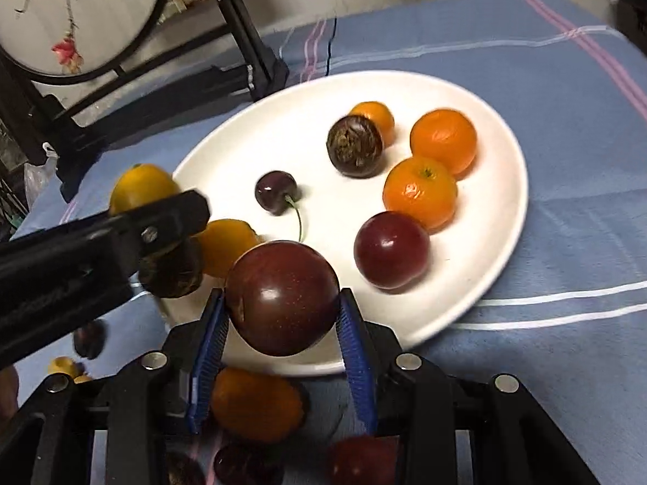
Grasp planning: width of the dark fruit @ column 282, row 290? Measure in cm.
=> About 3.7 centimeters, judging by the image.
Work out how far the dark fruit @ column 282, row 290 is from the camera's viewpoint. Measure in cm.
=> It's roughly 10.2 centimeters from the lens.
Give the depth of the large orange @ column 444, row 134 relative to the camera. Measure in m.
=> Approximately 0.178 meters.
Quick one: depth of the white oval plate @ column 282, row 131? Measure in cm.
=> That's 29.6 centimeters.
